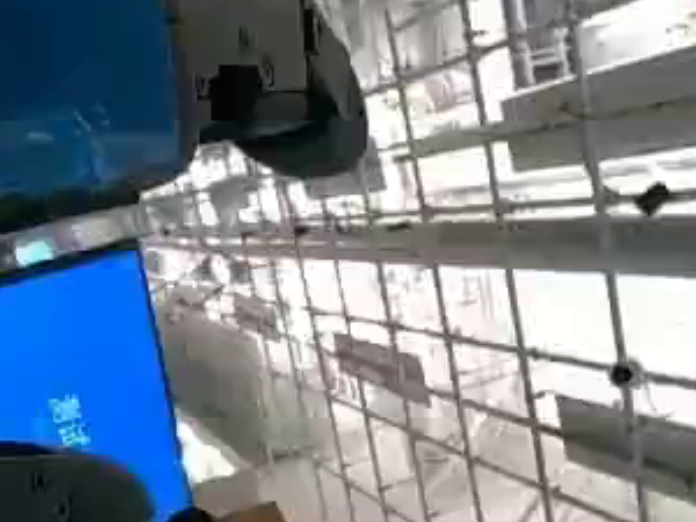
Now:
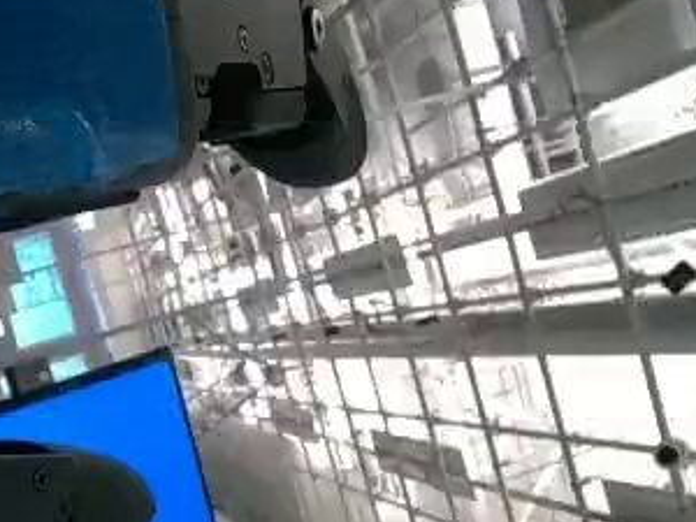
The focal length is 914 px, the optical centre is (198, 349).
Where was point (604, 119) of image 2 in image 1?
[595, 30]
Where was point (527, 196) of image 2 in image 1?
[509, 105]
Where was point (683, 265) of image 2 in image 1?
[658, 186]
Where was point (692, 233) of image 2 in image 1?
[671, 154]
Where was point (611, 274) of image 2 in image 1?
[586, 191]
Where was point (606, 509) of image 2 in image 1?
[556, 422]
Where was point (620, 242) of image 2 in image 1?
[598, 159]
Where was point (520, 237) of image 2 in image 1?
[499, 147]
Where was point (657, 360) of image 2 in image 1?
[622, 280]
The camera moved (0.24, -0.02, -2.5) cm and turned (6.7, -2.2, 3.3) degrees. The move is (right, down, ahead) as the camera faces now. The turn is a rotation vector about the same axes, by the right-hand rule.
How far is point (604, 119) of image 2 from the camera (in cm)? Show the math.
In image 1: (595, 30)
Lens distortion: small
Without the rotation = (595, 30) rotated by (-6.7, 2.2, -3.3) degrees = (607, 119)
Shift in x = 607 - 604 = 3 px, too small to triangulate
Depth ~ 297.9 cm
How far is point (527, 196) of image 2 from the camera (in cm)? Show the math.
In image 1: (509, 105)
Lens distortion: small
Without the rotation = (509, 105) rotated by (-6.7, 2.2, -3.3) degrees = (529, 196)
Shift in x = 529 - 527 = 2 px, too small to triangulate
Depth ~ 340.8 cm
